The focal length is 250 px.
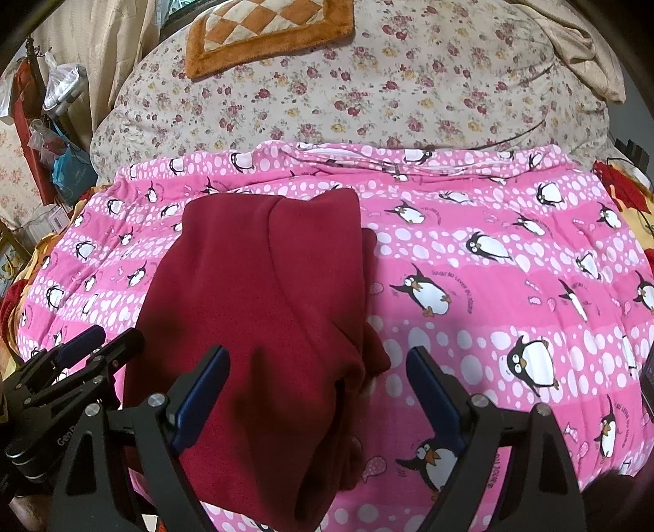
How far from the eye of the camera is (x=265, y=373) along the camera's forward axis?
123 mm

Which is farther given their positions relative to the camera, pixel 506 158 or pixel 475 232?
pixel 506 158

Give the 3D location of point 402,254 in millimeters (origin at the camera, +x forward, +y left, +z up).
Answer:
(242, -87, 26)

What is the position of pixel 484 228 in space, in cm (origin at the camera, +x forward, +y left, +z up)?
(24.7, -20.2, 6.1)

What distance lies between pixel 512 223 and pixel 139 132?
2.884 ft

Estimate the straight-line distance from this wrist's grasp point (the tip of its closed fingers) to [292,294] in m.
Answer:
0.03

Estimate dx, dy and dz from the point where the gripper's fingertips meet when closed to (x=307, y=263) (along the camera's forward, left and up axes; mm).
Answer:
(23, 6, 47)

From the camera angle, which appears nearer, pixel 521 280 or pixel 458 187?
pixel 521 280

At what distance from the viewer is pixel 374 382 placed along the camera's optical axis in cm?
15.9

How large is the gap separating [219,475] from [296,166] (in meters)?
0.44

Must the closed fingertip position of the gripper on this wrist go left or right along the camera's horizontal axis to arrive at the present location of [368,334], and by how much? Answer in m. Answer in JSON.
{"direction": "right", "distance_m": 0.032}

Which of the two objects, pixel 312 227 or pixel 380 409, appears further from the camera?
pixel 312 227

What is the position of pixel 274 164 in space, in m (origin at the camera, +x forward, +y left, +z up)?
(0.415, 0.074, 0.208)

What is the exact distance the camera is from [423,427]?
13.3 centimetres

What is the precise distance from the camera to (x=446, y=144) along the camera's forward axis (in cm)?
33.9

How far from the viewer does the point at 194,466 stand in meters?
0.10

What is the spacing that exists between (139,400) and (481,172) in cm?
52.3

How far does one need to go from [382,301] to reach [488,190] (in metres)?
0.29

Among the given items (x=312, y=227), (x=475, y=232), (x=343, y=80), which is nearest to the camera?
(x=312, y=227)

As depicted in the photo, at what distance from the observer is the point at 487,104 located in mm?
305

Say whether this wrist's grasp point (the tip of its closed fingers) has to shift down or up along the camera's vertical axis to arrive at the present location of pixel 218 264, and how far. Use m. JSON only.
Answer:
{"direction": "up", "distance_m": 0.048}

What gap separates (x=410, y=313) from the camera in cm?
19.0

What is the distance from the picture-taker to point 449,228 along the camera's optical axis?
26.0 centimetres

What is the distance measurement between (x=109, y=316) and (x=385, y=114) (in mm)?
543

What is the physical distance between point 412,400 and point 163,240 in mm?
417

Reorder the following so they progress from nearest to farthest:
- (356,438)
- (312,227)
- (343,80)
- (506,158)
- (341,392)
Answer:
(341,392)
(356,438)
(312,227)
(506,158)
(343,80)

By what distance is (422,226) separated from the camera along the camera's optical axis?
0.27m
